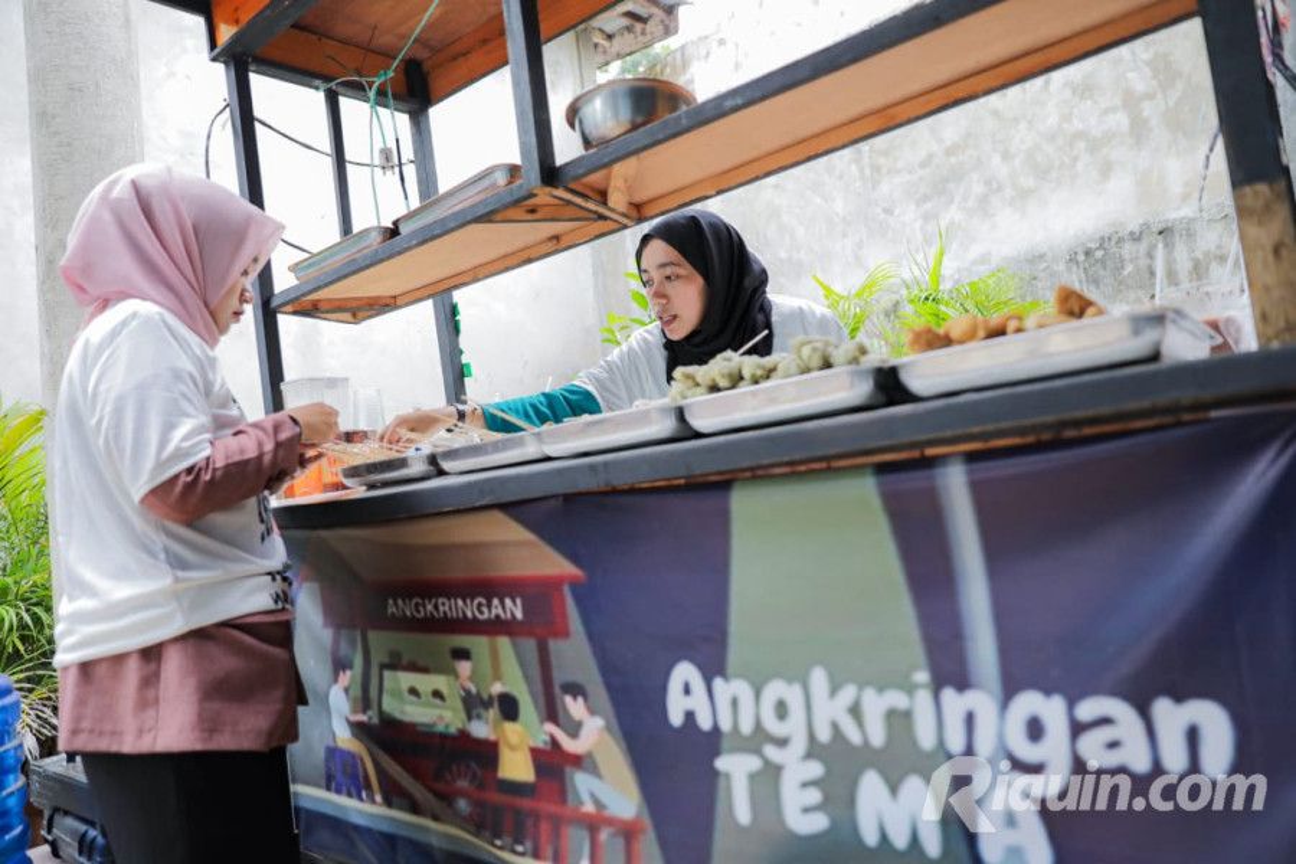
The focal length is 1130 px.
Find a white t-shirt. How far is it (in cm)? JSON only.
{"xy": [117, 464], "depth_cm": 173.3}
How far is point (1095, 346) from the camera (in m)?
1.342
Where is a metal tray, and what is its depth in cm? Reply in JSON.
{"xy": [1059, 350], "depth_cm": 136.1}
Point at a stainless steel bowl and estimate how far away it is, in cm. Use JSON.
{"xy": [624, 107], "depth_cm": 214.5}
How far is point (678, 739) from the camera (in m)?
1.638
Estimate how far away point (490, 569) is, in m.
1.864
